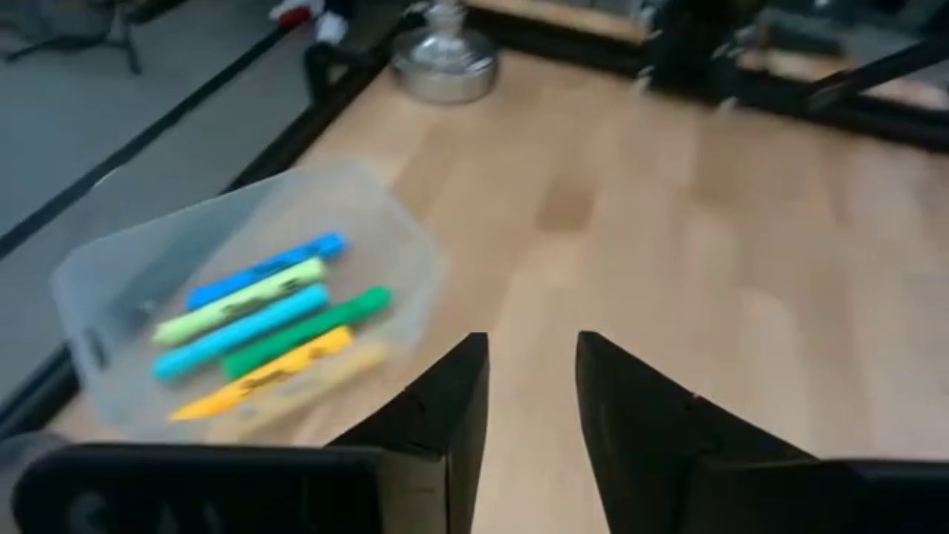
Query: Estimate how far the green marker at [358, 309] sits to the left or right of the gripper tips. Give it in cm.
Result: left by 9.9 cm
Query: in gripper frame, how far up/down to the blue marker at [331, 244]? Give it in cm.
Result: down by 5.6 cm
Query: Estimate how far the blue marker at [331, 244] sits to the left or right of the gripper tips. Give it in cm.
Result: left by 13.0 cm
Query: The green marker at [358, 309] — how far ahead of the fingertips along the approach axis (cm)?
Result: 22.4 cm
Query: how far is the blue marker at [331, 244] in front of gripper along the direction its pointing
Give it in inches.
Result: 10.8 in
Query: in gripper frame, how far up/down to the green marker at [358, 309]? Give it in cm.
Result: down by 9.0 cm
